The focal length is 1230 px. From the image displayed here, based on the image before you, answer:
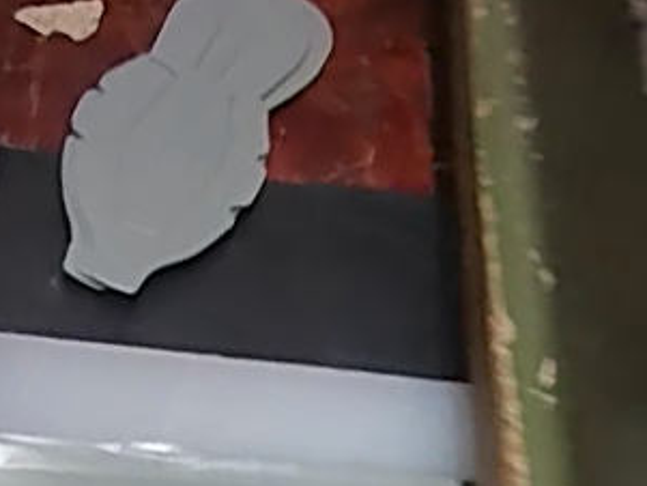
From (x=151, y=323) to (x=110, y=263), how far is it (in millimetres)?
36

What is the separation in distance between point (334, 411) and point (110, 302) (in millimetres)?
101

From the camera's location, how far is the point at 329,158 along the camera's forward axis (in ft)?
1.940

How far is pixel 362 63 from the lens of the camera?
2.118ft

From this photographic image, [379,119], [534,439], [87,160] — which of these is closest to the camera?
[534,439]

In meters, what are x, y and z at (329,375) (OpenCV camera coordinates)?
(0.002, 0.052, 0.499)

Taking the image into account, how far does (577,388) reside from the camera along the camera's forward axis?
43.9cm

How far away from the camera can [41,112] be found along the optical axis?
573 mm

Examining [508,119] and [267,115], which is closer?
[508,119]

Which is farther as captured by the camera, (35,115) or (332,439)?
(35,115)

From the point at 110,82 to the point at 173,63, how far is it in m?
0.034

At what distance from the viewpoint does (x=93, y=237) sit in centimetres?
52.2

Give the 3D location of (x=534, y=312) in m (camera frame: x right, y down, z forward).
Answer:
(0.075, 0.025, 0.460)

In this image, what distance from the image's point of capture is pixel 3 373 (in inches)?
18.48

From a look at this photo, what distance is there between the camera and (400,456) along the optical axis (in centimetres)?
48.3

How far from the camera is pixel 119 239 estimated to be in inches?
20.56

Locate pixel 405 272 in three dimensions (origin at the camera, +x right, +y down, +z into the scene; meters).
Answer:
(0.036, 0.013, 0.566)

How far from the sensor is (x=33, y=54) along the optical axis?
0.597 meters

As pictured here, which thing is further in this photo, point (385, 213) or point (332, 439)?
point (385, 213)

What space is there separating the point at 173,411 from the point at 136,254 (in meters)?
0.079

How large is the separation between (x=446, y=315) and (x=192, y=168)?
13.0 cm

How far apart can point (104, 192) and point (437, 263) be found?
0.156 metres

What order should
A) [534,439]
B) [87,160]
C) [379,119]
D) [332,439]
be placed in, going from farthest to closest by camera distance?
[379,119], [87,160], [332,439], [534,439]
